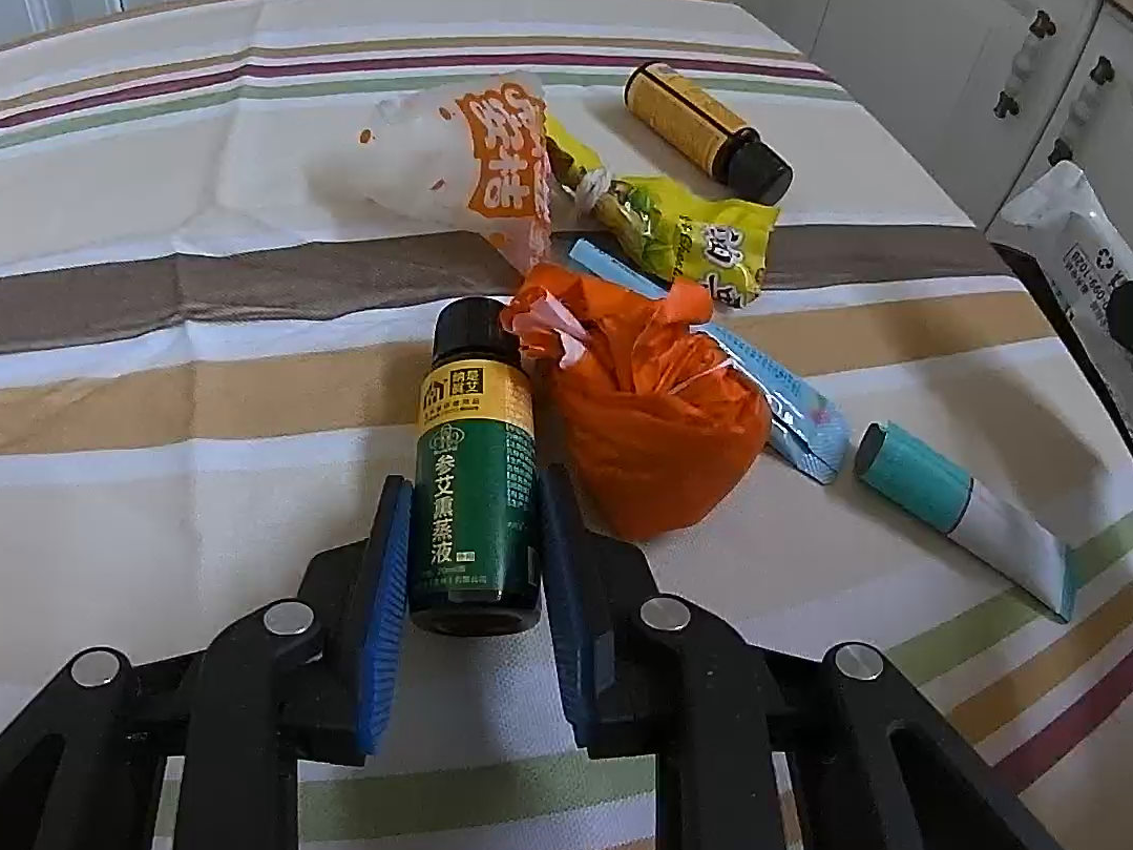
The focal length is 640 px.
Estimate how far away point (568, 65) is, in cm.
26.4
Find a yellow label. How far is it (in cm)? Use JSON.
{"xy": [467, 390], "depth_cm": 12.4}
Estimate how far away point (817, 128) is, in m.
0.25
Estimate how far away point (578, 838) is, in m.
0.09
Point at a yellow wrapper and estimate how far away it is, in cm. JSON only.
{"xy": [666, 229], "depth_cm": 17.0}
